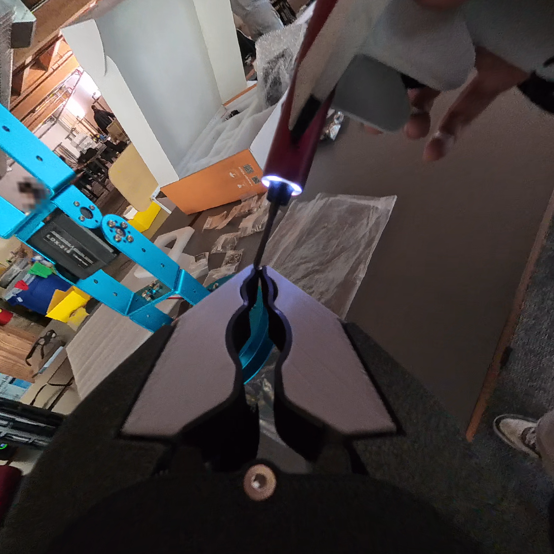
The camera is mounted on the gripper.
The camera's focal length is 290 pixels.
- which is nearer, the spot at pixel (496, 285) or the spot at pixel (415, 47)
1: the spot at pixel (415, 47)
2: the spot at pixel (496, 285)
- 1: the spot at pixel (415, 47)
- Is the distance from the camera to the spot at pixel (233, 253) smaller than the distance from the camera to the spot at pixel (110, 405)?
1: Yes
2: No
- 2: No
- Which would the camera see as farther away: the spot at pixel (168, 8) or the spot at pixel (261, 275)?
1: the spot at pixel (168, 8)
2: the spot at pixel (261, 275)
- 1: the spot at pixel (168, 8)
- Measure the spot at pixel (496, 285) to the spot at pixel (261, 275), straight line.
1: 93.6 cm
2: 10.1 cm
3: 44.6 cm
4: 21.2 cm
- 4: 21.2 cm
- Need depth of the spot at pixel (538, 197) from the camera.
1: 26.4 cm
2: 41.4 cm
- 1: 26.4 cm
- From the spot at pixel (110, 405), how far is the spot at pixel (415, 47)?
1: 24.3 cm
2: 16.1 cm
3: 7.1 cm
4: 10.7 cm
- 2: 16.1 cm
